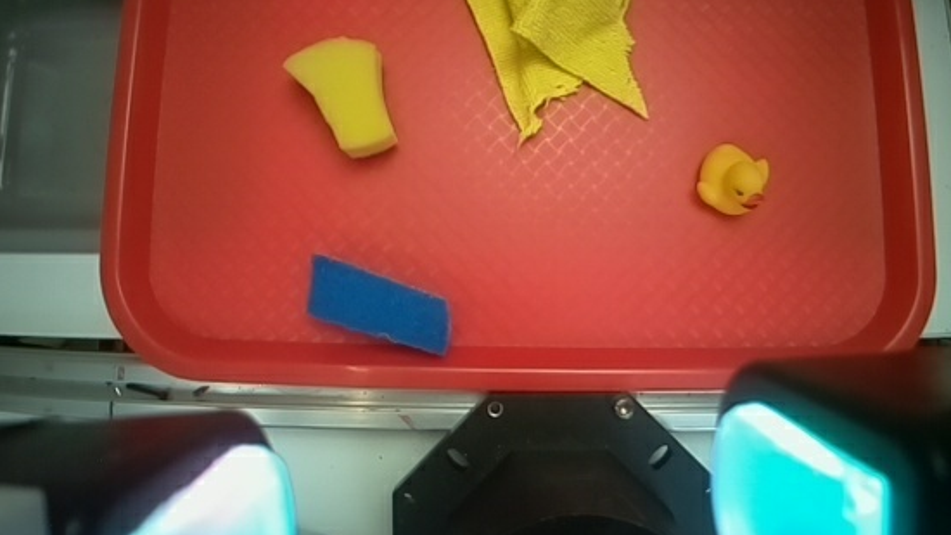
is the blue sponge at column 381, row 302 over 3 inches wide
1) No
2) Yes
1)
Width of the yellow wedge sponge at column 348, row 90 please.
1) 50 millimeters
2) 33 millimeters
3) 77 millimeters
2)
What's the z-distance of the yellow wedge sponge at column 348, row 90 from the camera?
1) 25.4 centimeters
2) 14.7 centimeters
1)
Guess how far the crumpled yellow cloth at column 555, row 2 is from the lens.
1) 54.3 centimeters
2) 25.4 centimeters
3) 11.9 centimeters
2)
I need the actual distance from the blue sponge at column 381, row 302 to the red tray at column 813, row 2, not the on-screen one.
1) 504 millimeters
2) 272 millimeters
2)
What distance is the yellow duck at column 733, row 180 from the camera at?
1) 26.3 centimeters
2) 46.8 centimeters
1)
